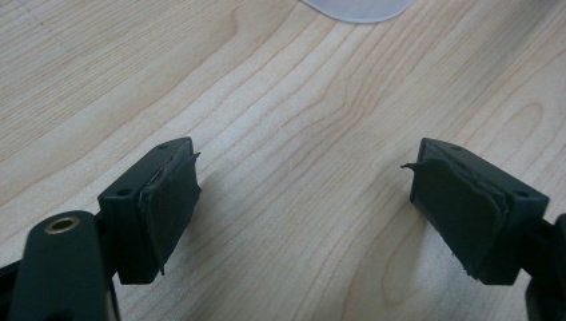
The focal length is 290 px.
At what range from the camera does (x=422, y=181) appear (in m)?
0.086

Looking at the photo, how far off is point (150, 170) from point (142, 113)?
58 mm

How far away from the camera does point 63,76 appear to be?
127mm

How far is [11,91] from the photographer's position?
124 millimetres

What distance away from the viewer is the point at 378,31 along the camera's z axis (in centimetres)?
13.8

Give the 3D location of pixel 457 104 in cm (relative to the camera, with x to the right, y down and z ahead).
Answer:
(7.3, -2.3, 12.0)

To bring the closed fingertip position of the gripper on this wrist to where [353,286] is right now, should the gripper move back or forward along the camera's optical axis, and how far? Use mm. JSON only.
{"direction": "back", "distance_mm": 21}

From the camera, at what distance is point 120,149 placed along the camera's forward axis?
11.2cm

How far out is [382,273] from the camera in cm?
9.2

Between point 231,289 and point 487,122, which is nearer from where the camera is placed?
point 231,289

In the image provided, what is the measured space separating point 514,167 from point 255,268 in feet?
0.335

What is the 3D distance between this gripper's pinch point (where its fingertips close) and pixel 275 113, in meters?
0.026

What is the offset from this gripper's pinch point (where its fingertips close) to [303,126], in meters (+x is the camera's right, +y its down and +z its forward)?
(-0.002, -0.016, 0.004)

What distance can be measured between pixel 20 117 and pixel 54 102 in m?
0.013

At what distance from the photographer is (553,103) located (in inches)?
4.73

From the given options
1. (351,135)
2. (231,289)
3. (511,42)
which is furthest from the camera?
(511,42)

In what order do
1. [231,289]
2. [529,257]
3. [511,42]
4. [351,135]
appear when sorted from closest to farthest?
[529,257]
[231,289]
[351,135]
[511,42]

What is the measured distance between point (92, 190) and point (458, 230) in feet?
0.388

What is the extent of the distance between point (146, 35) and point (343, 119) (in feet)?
0.334

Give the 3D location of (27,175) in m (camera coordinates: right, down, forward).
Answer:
(-0.096, 0.006, 0.108)

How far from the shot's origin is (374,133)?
0.375 ft

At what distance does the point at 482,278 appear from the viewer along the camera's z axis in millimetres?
66

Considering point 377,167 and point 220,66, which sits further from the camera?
point 220,66

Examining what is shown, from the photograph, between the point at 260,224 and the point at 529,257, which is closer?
the point at 529,257

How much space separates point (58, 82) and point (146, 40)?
4.2 centimetres

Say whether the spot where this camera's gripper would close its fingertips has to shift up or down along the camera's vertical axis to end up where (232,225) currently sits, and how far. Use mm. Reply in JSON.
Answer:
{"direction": "down", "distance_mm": 20}

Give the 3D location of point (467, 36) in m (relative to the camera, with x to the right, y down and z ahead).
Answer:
(0.088, -0.059, 0.136)
